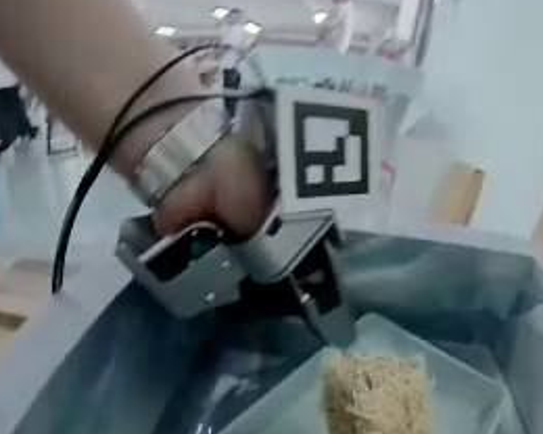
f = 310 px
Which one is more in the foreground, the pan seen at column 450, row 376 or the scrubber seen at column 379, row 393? the scrubber
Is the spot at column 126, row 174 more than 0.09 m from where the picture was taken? yes
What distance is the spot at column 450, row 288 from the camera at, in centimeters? 28.2 cm
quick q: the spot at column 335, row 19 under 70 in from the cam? no
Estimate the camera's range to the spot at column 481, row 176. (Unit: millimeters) 762 mm
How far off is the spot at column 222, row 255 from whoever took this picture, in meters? 0.190 m
